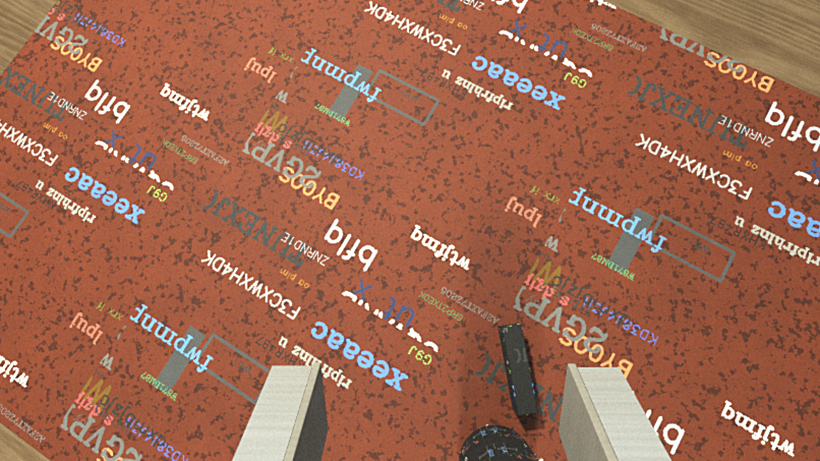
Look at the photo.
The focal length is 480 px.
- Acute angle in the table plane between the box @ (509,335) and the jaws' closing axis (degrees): 82 deg
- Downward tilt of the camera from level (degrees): 80 deg
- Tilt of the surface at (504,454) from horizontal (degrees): 90 deg
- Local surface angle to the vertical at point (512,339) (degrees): 90 deg
